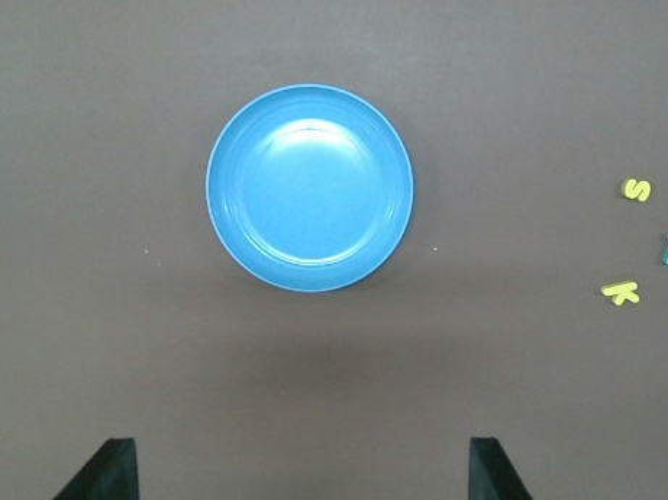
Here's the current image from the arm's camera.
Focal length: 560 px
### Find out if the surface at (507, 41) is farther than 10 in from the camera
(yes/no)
yes

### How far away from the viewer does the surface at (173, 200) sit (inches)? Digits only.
22.2

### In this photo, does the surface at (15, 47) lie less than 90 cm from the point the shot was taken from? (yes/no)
yes

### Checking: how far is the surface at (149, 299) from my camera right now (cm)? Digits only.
58.4

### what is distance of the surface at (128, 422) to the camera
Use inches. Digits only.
23.9

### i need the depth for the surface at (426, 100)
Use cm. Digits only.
53.9

